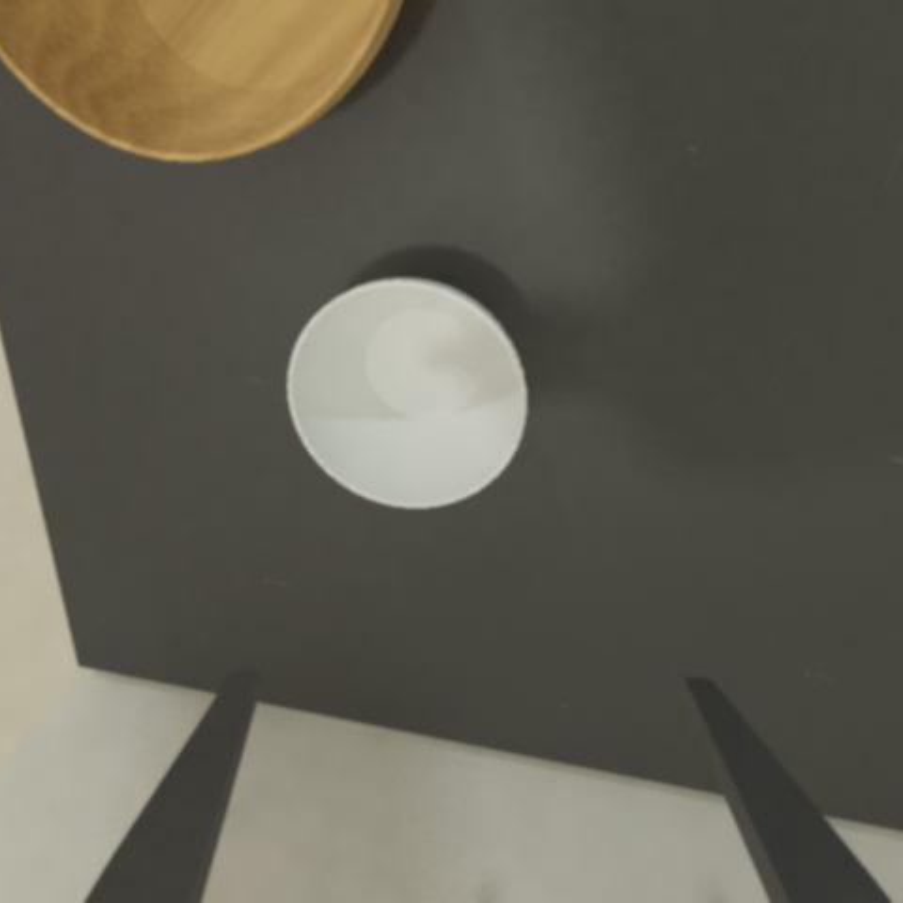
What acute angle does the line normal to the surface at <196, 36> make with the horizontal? 90°
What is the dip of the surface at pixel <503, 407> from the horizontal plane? 62°
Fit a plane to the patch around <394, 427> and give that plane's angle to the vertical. 40°
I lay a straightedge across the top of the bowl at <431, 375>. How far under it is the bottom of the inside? 4 cm
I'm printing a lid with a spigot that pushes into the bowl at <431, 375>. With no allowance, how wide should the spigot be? 8 cm
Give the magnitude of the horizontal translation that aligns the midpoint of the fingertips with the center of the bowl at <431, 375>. 4 cm
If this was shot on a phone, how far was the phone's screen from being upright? 62°
